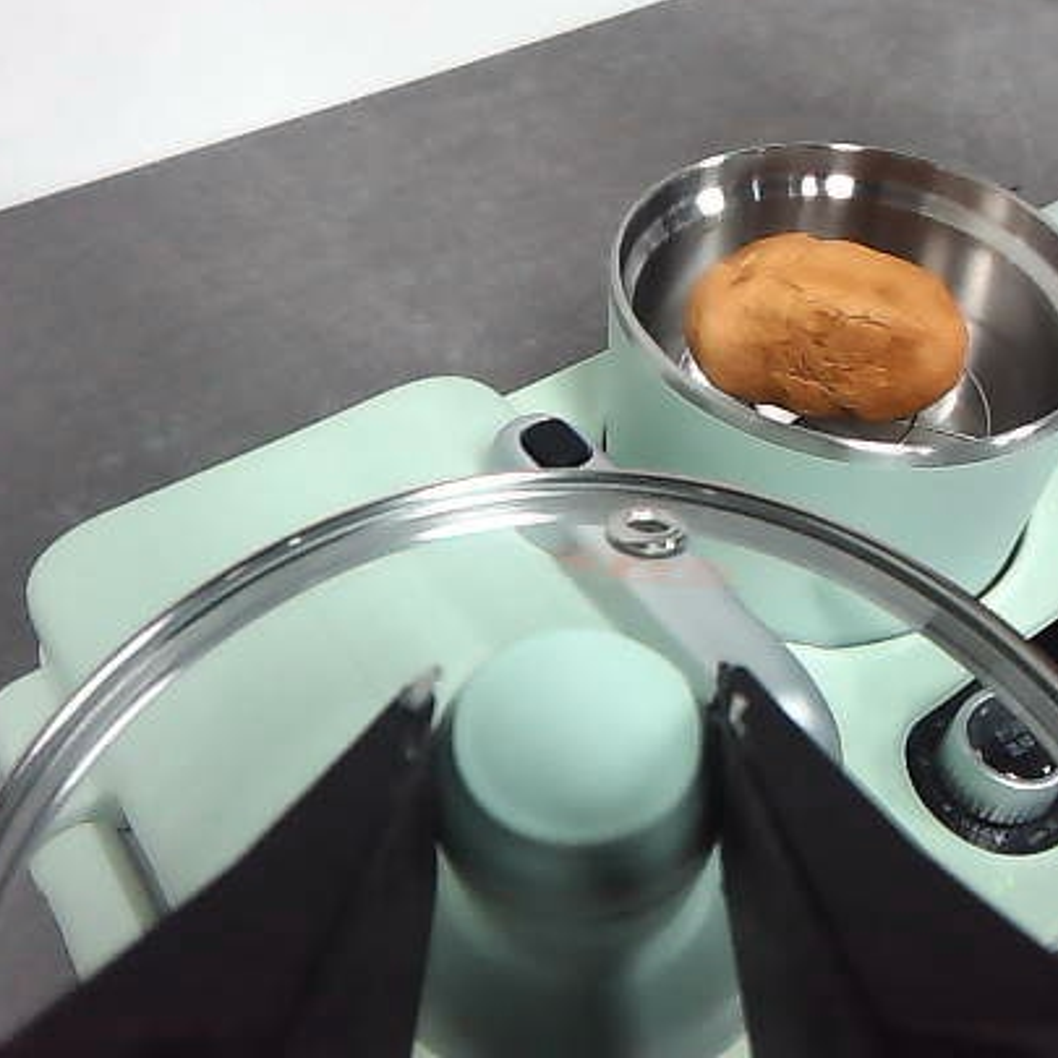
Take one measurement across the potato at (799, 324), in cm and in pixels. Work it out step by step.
True size ≈ 9.1 cm
Edge pixels: (688, 302), (967, 358)
Apparent size = √((967 - 688)² + (358 - 302)²) = 285 px
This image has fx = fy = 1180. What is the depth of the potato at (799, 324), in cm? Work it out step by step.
Depth = focal length × true size / apparent size = 1180 × 9.1 / 285 = 37.7 cm
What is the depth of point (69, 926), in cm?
30.0
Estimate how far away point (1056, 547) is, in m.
0.410
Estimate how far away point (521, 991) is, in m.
0.119
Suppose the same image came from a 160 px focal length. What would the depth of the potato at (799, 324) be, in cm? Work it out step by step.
Depth = focal length × true size / apparent size = 160 × 9.1 / 285 = 5.1 cm
